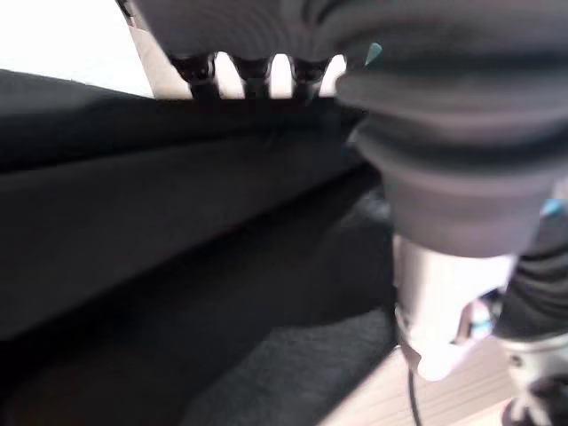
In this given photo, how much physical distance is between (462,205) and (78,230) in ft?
0.327

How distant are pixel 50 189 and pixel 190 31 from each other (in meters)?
0.063

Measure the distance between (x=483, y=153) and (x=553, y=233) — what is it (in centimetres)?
7.9

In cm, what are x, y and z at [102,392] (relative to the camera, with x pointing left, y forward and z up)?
(4.1, 6.0, -3.6)

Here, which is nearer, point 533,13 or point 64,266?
point 533,13

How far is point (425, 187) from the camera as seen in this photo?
66 millimetres

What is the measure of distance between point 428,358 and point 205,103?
0.424 ft

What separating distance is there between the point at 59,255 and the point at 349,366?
0.083m

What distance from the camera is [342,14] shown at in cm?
6.5

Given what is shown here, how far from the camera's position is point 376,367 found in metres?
0.090

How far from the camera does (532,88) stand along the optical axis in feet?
0.175

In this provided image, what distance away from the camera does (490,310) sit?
3.89 inches

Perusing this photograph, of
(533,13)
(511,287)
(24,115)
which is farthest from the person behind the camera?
(511,287)

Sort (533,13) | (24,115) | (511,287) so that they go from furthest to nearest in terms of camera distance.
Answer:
(511,287), (24,115), (533,13)

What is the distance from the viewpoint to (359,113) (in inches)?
5.84

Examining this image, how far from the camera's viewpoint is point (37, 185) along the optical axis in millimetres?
66

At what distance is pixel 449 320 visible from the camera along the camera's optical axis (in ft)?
0.341

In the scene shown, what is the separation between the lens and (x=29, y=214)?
6.6cm

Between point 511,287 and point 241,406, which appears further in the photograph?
point 511,287

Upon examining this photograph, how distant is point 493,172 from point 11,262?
111 mm

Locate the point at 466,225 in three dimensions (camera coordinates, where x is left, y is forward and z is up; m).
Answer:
(-0.049, 0.078, 0.001)

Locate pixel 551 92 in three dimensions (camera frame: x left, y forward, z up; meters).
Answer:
(-0.051, 0.054, 0.027)

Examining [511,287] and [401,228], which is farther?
[511,287]
